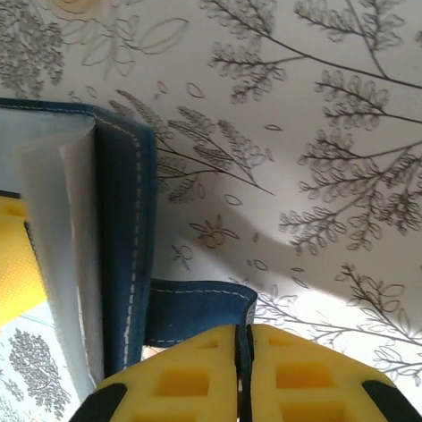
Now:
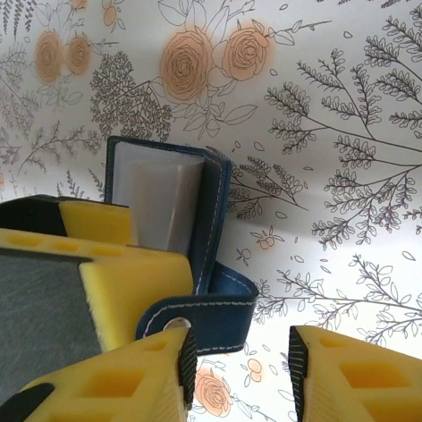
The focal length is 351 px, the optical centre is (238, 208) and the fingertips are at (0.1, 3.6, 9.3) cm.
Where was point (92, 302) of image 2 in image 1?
out of view
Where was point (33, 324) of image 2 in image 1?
out of view
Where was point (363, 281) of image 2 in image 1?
[356, 303]
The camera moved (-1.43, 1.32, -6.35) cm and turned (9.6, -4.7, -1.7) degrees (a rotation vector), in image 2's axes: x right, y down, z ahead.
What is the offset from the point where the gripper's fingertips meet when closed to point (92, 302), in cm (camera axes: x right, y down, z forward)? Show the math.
Same point in image 1: out of view, so can't triangulate
Depth by eye ≈ 9.5 cm
Right of the camera = (x - centre x) * depth / focal length = (92 - 238) * 9.5 / 351 = -4.0 cm
Down from the camera = (y - centre y) * depth / focal length = (302 - 208) * 9.5 / 351 = 2.5 cm
Offset = (right, down, depth) - fingertips = (-4.0, 2.5, 9.5) - (0.1, 3.6, 9.3) = (-4.1, -1.1, 0.2) cm
Between the fingers? maybe
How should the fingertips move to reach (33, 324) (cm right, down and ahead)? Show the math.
Same point in image 1: out of view, so can't triangulate
Depth by eye ≈ 9.2 cm
Right of the camera = (x - centre x) * depth / focal length = (33 - 238) * 9.2 / 351 = -5.4 cm
Down from the camera = (y - centre y) * depth / focal length = (324 - 208) * 9.2 / 351 = 3.0 cm
Offset = (right, down, depth) - fingertips = (-5.4, 3.0, 9.2) - (0.1, 3.6, 9.3) = (-5.5, -0.6, -0.1) cm
Between the fingers? no
